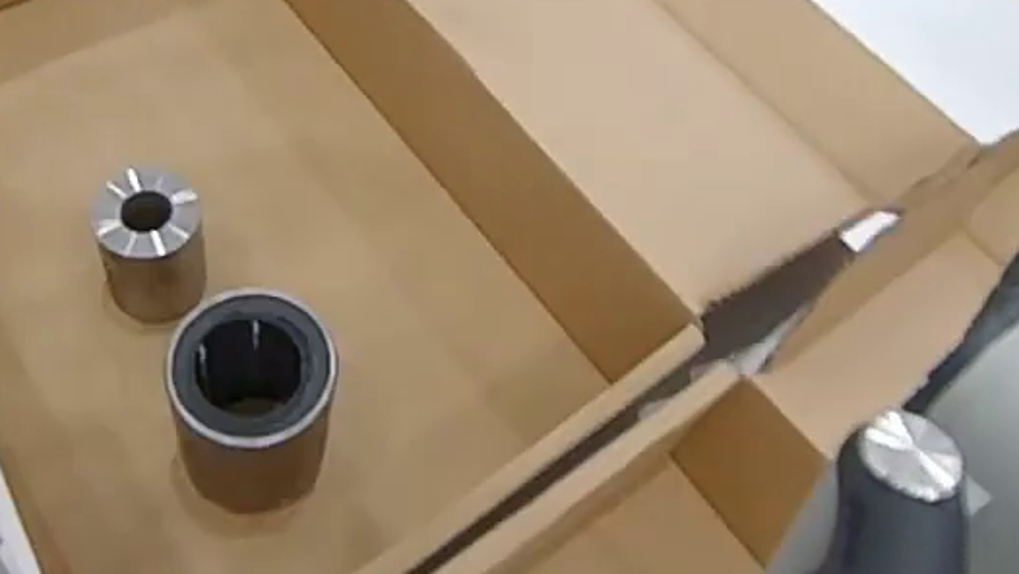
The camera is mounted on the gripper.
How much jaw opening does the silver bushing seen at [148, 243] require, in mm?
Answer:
34mm
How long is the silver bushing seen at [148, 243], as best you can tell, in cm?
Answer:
5.8cm
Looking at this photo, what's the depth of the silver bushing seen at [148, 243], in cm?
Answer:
32.0cm
